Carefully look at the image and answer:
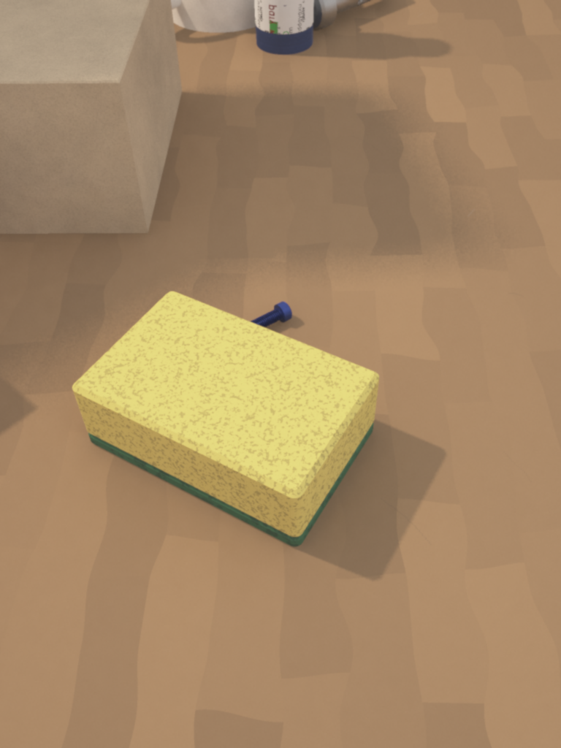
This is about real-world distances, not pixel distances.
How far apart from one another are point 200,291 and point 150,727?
0.203 metres

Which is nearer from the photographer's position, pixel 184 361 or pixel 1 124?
pixel 184 361

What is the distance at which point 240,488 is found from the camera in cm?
25.4

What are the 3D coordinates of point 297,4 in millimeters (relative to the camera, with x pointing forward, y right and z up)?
(511, 12, 260)

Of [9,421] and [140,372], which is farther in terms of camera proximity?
[9,421]

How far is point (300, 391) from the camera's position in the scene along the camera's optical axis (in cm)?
26.8

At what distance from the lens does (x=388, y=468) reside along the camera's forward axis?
28.7 centimetres

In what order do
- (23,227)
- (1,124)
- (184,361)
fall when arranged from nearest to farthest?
1. (184,361)
2. (1,124)
3. (23,227)

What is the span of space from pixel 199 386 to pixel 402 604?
10.6 centimetres

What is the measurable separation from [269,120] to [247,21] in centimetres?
14.2

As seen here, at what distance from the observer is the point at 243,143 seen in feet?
1.485

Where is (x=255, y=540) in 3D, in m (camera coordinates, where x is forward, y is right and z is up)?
(0.266, -0.009, -0.061)

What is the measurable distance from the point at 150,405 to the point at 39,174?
167mm

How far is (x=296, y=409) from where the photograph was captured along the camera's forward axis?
0.262 meters

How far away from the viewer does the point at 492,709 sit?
0.225 metres

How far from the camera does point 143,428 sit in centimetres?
26.3

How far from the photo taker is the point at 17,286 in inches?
14.36
